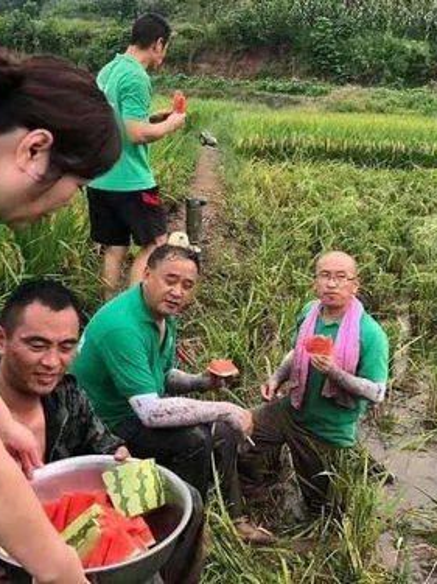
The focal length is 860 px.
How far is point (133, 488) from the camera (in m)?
1.941
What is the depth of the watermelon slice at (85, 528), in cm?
177.4
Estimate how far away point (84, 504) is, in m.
1.948
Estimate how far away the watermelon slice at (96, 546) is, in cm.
173.4
